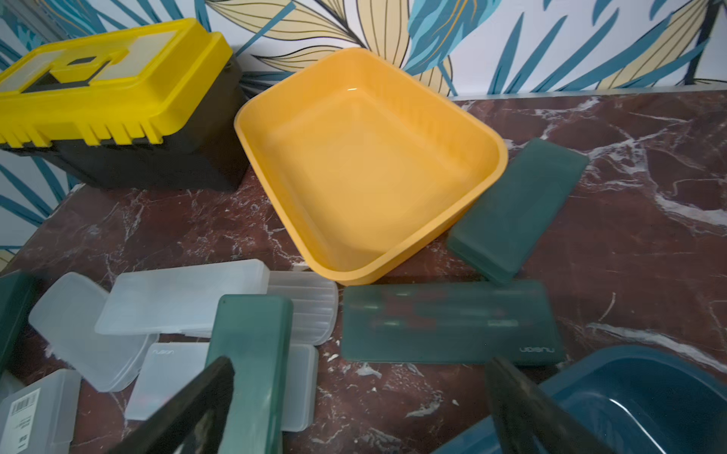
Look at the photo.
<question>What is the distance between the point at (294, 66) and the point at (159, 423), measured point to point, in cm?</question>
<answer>Looks like 53.6 centimeters.</answer>
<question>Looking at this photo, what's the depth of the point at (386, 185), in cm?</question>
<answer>I'd estimate 36.5 centimeters.</answer>
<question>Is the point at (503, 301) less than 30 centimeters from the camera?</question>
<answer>yep</answer>
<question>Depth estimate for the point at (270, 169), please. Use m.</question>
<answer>Maybe 0.394 meters.</answer>
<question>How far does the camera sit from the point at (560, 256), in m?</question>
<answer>Approximately 0.281 meters.</answer>
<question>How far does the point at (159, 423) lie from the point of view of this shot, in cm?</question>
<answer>Roughly 6.5 centimeters from the viewpoint.</answer>
